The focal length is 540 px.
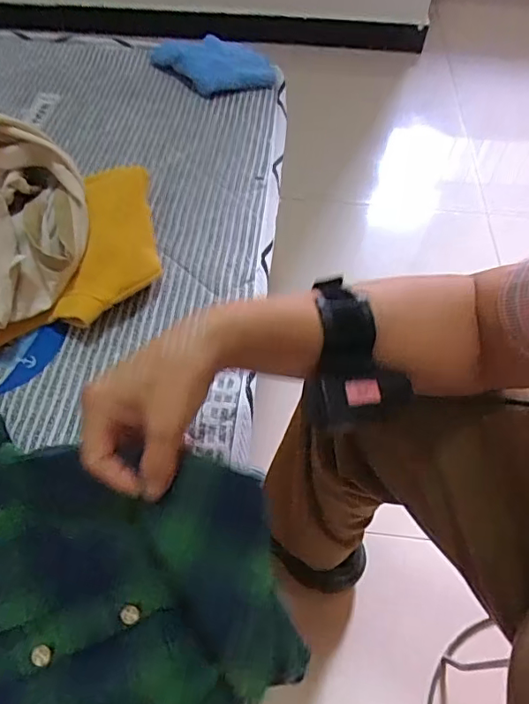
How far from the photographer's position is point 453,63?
6.923ft

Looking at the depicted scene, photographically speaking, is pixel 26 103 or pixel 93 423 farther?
pixel 26 103

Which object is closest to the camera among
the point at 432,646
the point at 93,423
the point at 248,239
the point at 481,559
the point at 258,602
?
the point at 93,423

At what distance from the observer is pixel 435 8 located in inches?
78.50

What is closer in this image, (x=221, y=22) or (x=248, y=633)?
(x=248, y=633)

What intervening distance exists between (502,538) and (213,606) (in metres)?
0.262

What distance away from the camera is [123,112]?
2.195 feet

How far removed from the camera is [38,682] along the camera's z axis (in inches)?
12.10

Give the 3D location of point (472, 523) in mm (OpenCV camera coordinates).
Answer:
(172, 144, 458)

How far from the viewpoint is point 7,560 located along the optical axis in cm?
33.4

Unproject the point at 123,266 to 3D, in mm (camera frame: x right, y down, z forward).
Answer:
(-126, -75, 468)

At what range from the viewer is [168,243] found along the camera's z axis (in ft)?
1.778

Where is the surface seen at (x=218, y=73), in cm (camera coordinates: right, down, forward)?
(-6.4, -37.9, 73.8)

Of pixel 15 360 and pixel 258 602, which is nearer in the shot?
pixel 258 602

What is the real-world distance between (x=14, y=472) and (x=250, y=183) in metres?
0.407

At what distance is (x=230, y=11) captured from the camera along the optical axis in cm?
184.5

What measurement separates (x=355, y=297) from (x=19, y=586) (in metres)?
0.288

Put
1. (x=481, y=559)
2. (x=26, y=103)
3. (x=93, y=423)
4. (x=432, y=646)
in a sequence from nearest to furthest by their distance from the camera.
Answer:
(x=93, y=423), (x=481, y=559), (x=26, y=103), (x=432, y=646)

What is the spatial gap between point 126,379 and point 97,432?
0.036 meters

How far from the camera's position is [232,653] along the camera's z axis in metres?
0.326

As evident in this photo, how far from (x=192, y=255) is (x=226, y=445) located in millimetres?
211

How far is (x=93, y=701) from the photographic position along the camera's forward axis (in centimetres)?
30.1

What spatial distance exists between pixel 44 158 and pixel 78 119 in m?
0.254
